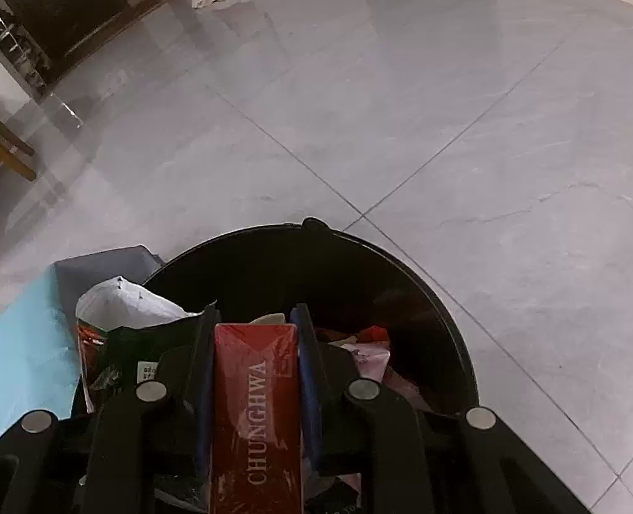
How far is pixel (79, 63) to pixel (284, 421)? (Unit: mm) Tell me briefly.
=> The distance of pixel (79, 63) from pixel (284, 421) is about 3397 mm.
How far is pixel (178, 145) to pixel (216, 102)? (Unit: mm) Tell me briefly.
=> The distance of pixel (178, 145) from pixel (216, 102) is about 191 mm.
How far is pixel (362, 27) to pixel (519, 173)? (Unit: mm) Tell me briefly.
=> The distance of pixel (362, 27) from pixel (519, 173) is about 759 mm.
Determine whether pixel (178, 145) or pixel (284, 421) is closer to the camera. Tell me briefly.
=> Looking at pixel (178, 145) and pixel (284, 421), what sits nearer the lens is pixel (284, 421).
Give the depth of pixel (79, 63) relative to the camera. (Unit: mm) Tell me briefly.
=> The range from the camera to pixel (79, 63) is 2424 mm.
Tell me how far into the scene pixel (362, 27) sits, measured from the camera. (Unit: mm) Tell me briefly.
=> Pixel (362, 27) is at a depth of 1054 mm.
What's the camera depth reading for pixel (216, 102)? (Unit: mm) Tell me briefly.
=> The range from the camera to pixel (216, 102) is 1080 mm.
